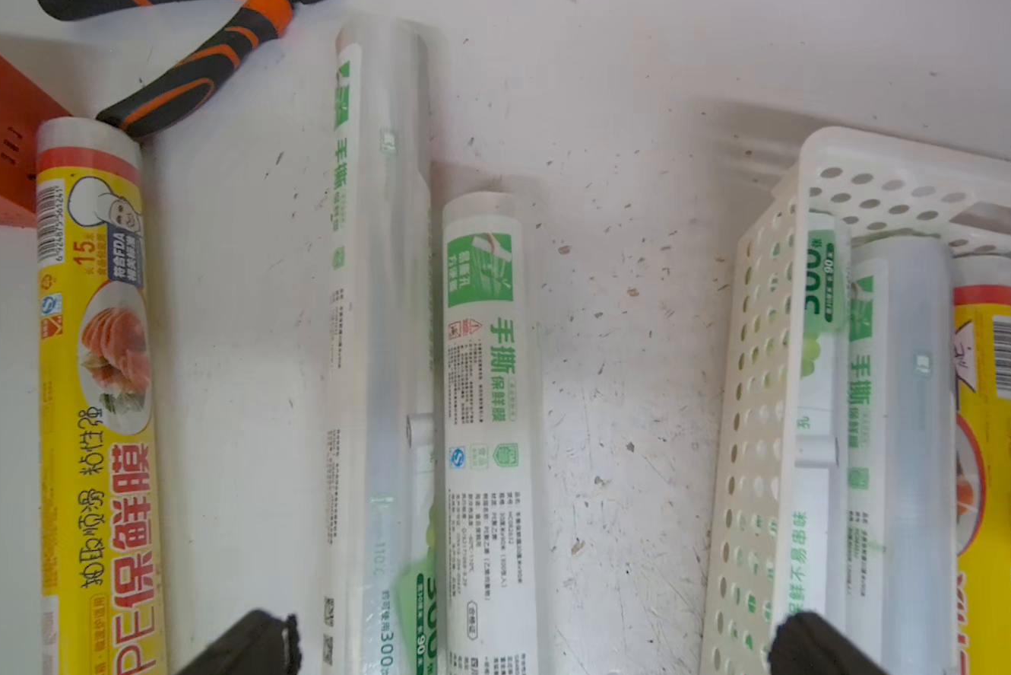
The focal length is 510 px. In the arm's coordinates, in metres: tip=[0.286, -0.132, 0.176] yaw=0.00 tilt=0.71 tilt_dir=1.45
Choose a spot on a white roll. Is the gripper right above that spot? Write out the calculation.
White roll: at (489, 448)
Where the gripper would land: (504, 550)
Gap right in the picture ≈ -0.007 m
Gap up in the picture ≈ 0.039 m
Picture right, in the arm's axes = (cos(yaw), sin(yaw)) = (cos(0.00), sin(0.00)) = (1.000, 0.000)
Picture up, in the arm's axes = (-sin(yaw), cos(yaw)) = (0.000, 1.000)
Move = gap right × picture right + gap up × picture up = -0.007 × (1.000, 0.000) + 0.039 × (0.000, 1.000) = (-0.007, 0.039) m
New position = tip + move = (0.286, -0.132) + (-0.007, 0.039) = (0.279, -0.093) m
Distance to move = √((-0.007)² + 0.039²) = 0.040 m
Lined up (within 0.02 m)? 0.040 ≥ 0.02, so no
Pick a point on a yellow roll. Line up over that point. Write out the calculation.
Yellow roll: at (97, 409)
Where the gripper would land: (504, 550)
Gap right in the picture ≈ -0.177 m
Gap up in the picture ≈ 0.055 m
Picture right, in the arm's axes = (cos(yaw), sin(yaw)) = (cos(0.00), sin(0.00)) = (1.000, 0.000)
Picture up, in the arm's axes = (-sin(yaw), cos(yaw)) = (0.000, 1.000)
Move = gap right × picture right + gap up × picture up = -0.177 × (1.000, 0.000) + 0.055 × (0.000, 1.000) = (-0.177, 0.055) m
New position = tip + move = (0.286, -0.132) + (-0.177, 0.055) = (0.109, -0.077) m
Distance to move = √((-0.177)² + 0.055²) = 0.185 m
Lined up to begin with (within 0.02 m)? 0.185 ≥ 0.02, so no
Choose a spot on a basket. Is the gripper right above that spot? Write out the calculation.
Basket: at (746, 448)
Where the gripper would land: (504, 550)
Gap right in the picture ≈ 0.113 m
Gap up in the picture ≈ 0.039 m
Picture right, in the arm's axes = (cos(yaw), sin(yaw)) = (cos(0.00), sin(0.00)) = (1.000, 0.000)
Picture up, in the arm's axes = (-sin(yaw), cos(yaw)) = (0.000, 1.000)
Move = gap right × picture right + gap up × picture up = 0.113 × (1.000, 0.000) + 0.039 × (0.000, 1.000) = (0.113, 0.039) m
New position = tip + move = (0.286, -0.132) + (0.113, 0.039) = (0.399, -0.093) m
Distance to move = √(0.113² + 0.039²) = 0.120 m
Lined up (within 0.02 m)? 0.120 ≥ 0.02, so no
